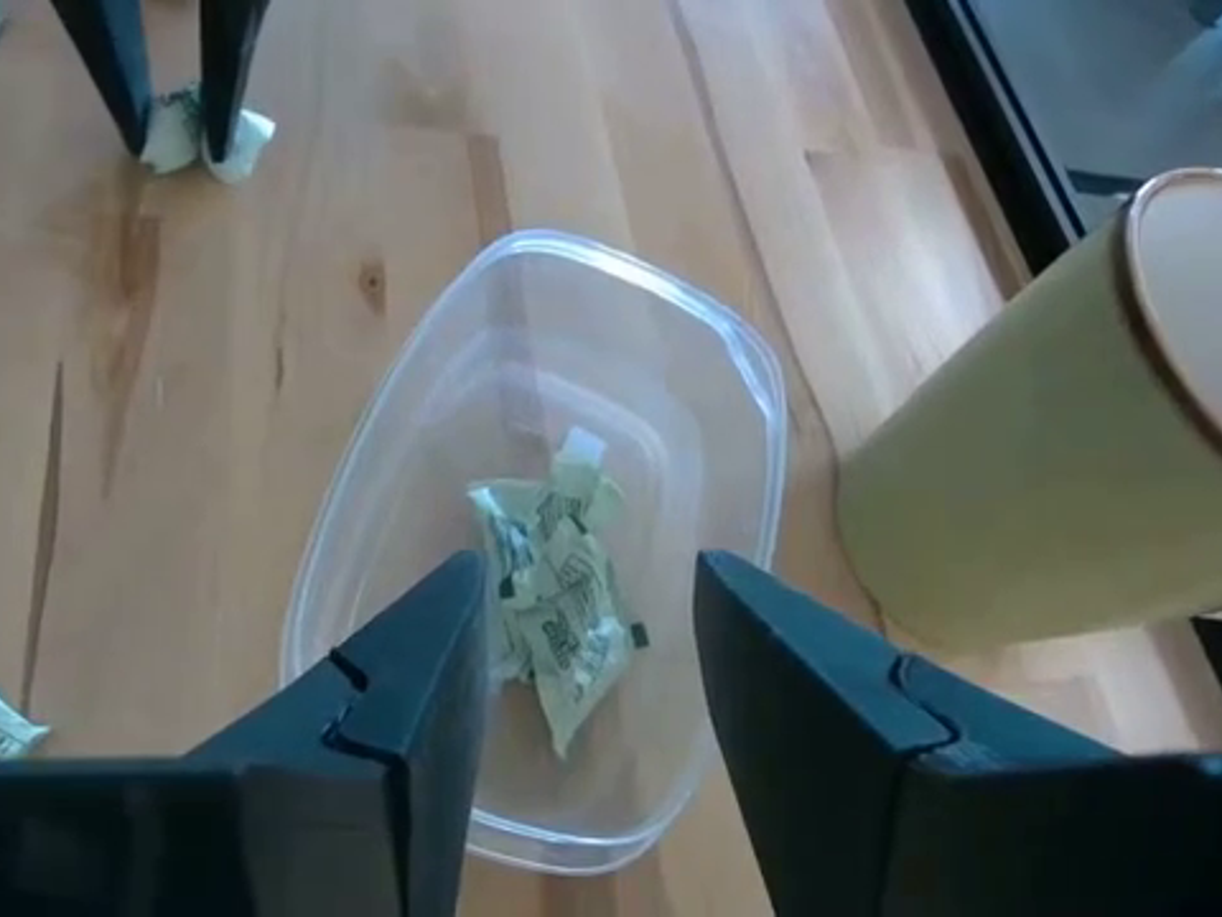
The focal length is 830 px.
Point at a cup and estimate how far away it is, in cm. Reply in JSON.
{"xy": [1101, 482], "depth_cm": 17.4}
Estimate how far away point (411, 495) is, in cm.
22.6
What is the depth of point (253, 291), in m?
0.24
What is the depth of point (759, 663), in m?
0.09
